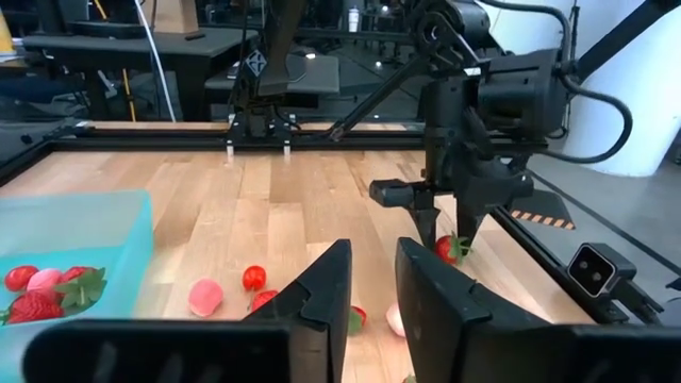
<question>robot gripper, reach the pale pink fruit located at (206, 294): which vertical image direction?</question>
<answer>Down.</answer>
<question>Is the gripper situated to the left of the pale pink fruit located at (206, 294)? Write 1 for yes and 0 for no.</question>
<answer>0</answer>
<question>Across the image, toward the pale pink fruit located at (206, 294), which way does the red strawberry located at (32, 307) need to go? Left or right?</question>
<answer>Right.</answer>
